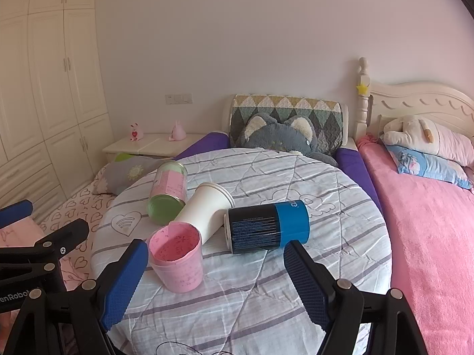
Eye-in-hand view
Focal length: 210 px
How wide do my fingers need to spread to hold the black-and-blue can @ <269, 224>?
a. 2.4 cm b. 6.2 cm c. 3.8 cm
b
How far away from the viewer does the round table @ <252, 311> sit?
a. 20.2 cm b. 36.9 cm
a
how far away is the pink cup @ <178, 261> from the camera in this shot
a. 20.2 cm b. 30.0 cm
a
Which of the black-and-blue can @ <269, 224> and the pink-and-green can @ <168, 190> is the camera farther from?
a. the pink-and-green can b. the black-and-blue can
a
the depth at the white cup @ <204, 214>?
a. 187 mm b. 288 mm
b
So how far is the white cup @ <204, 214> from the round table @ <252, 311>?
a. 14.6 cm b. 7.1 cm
a
